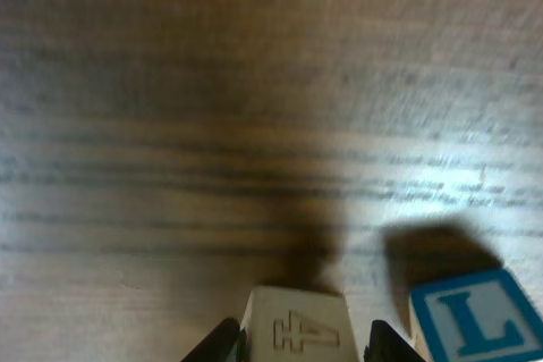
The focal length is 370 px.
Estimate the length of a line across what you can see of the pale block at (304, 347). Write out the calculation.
True size ≈ 2.7 cm
Edge pixels: (247, 347), (355, 347)
Size in pixels = 355 - 247 = 108 px
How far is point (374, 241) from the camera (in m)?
0.100
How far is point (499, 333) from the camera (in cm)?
9.6
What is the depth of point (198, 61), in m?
0.070
